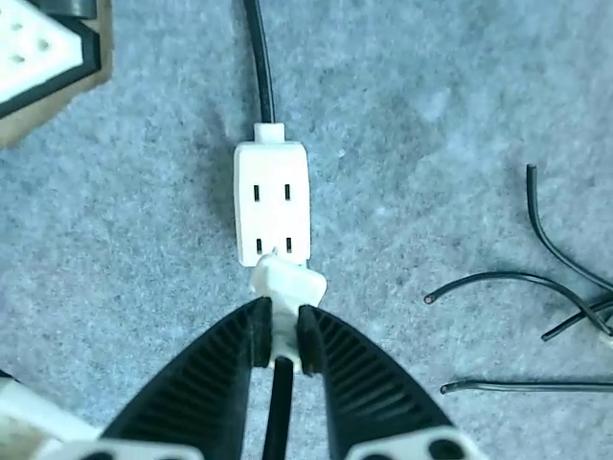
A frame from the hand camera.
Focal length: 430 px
The photo places the white outlet socket at (271, 201) at a depth of 167 mm.
Between point (127, 310) and the white two-prong plug at (287, 285), the one more in the foreground is the white two-prong plug at (287, 285).
In camera coordinates, point (40, 159) has a depth of 171 mm.
